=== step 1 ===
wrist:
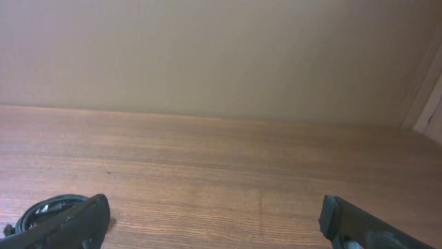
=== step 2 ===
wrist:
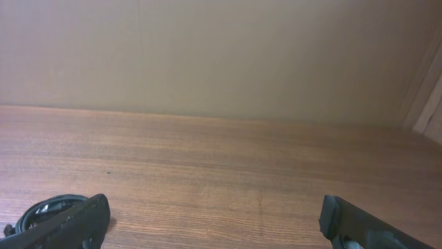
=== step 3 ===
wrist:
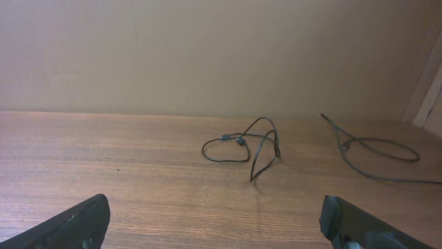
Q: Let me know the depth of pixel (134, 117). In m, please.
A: 0.622
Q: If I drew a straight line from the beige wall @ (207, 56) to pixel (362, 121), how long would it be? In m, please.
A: 0.470
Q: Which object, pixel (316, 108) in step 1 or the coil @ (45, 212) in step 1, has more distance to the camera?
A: pixel (316, 108) in step 1
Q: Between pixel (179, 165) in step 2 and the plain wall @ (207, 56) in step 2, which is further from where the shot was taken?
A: plain wall @ (207, 56) in step 2
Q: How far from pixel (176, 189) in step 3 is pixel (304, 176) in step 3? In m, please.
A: 0.228
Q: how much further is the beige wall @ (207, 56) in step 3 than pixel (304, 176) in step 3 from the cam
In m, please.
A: 0.169
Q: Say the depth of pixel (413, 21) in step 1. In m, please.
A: 0.519
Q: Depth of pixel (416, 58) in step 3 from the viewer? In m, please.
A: 0.554
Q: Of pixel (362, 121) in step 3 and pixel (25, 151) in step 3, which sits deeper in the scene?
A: pixel (362, 121) in step 3
